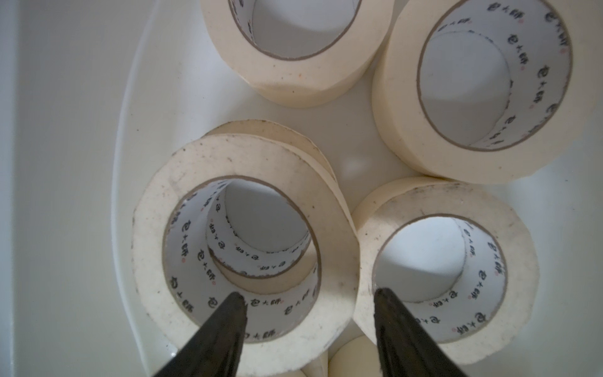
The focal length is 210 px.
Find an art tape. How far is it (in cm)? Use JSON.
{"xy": [296, 319], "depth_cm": 10.7}
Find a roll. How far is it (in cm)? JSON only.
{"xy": [476, 316], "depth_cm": 14.1}
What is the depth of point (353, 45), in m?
0.125
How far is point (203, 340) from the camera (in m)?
0.066
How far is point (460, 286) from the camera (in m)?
0.162
